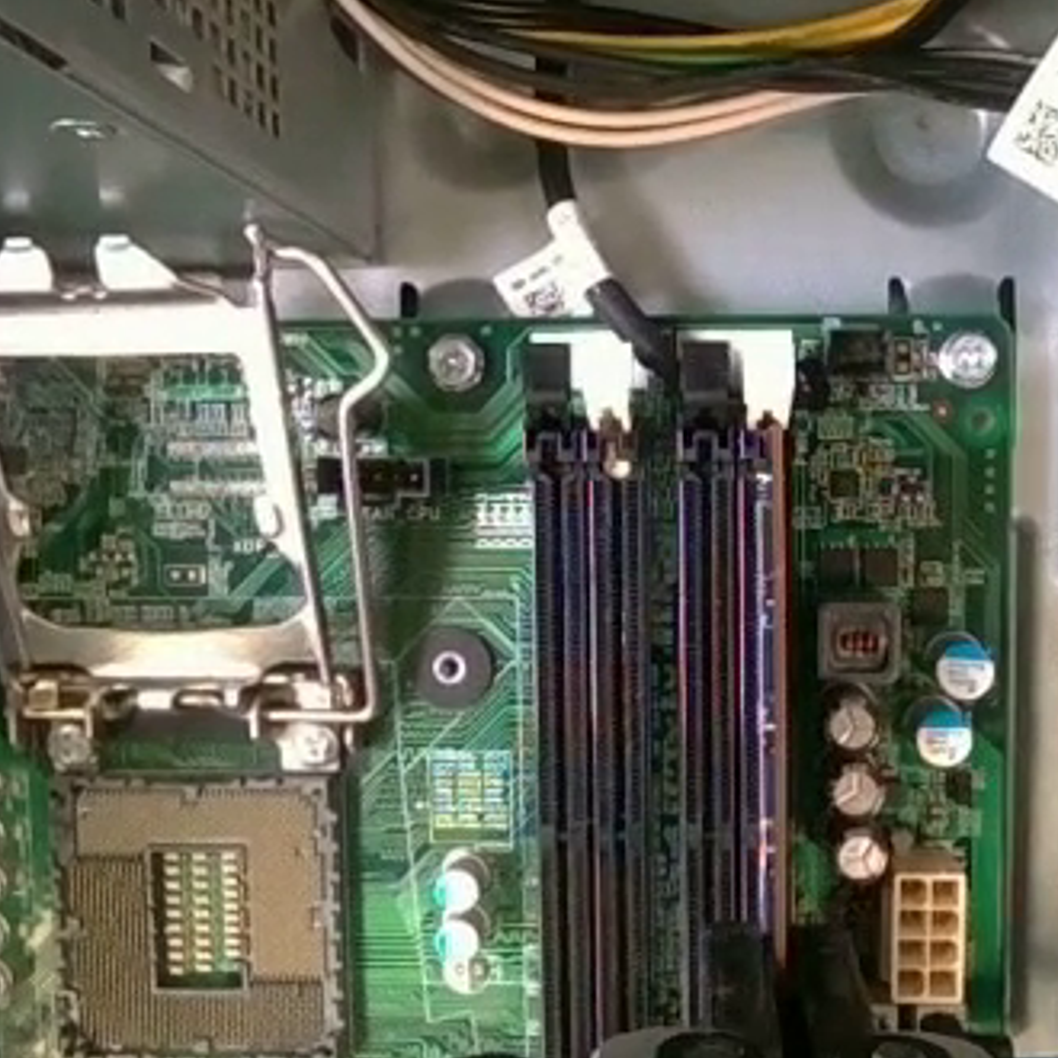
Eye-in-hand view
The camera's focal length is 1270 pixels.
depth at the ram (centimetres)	16.8
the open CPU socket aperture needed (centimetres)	3.9
